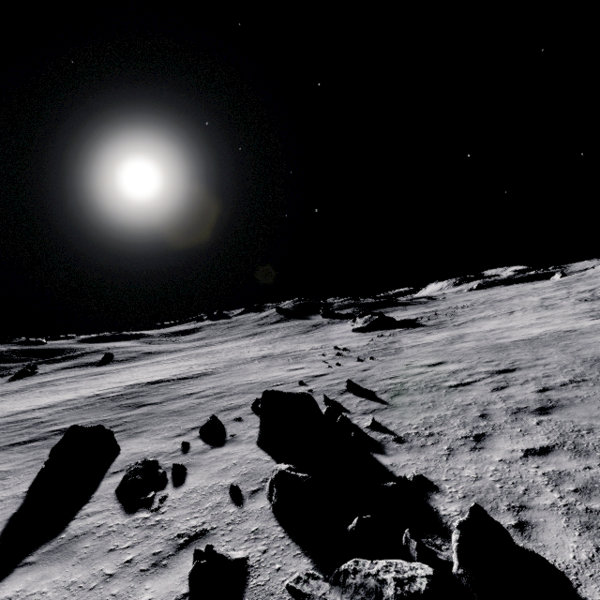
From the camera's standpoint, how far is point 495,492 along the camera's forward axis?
4.61m

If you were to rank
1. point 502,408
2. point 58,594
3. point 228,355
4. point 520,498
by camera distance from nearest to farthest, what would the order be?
point 58,594 < point 520,498 < point 502,408 < point 228,355

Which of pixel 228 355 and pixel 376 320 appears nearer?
pixel 228 355

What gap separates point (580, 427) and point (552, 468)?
202cm

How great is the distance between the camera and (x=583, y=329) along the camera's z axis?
16.2 m

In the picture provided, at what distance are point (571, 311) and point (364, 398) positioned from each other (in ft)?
76.0

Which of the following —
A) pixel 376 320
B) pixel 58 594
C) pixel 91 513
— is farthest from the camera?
pixel 376 320

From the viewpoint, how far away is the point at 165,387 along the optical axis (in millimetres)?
18641

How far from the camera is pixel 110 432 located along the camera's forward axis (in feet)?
28.1

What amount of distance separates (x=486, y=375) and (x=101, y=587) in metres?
11.8

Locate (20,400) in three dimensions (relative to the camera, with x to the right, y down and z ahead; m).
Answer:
(-20.77, 7.48, 22.27)

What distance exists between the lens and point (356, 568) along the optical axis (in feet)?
10.9

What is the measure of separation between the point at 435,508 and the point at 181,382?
18043 millimetres

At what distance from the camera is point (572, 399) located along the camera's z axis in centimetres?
769

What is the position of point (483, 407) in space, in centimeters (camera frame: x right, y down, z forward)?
(495, 290, 811)

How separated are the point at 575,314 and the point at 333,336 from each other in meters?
23.9

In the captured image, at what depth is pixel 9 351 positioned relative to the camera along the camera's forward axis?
200 ft

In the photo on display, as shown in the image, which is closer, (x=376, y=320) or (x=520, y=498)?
(x=520, y=498)

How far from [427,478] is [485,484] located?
34.0 inches

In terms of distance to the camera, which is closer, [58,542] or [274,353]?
[58,542]

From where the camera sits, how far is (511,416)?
728 cm

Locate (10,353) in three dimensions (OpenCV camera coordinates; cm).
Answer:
(-5712, 1065, 5925)

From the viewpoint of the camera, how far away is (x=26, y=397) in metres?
23.1
